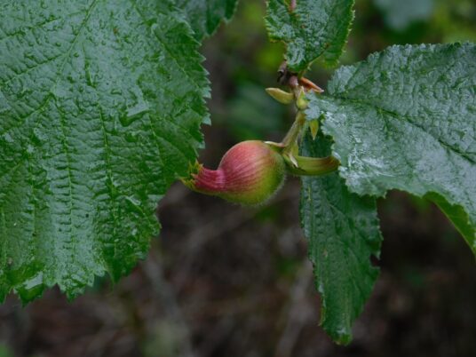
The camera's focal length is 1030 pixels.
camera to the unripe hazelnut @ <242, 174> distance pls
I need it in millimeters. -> About 275 mm
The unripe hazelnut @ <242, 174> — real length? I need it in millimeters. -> About 27 mm
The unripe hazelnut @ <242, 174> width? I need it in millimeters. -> About 17 mm
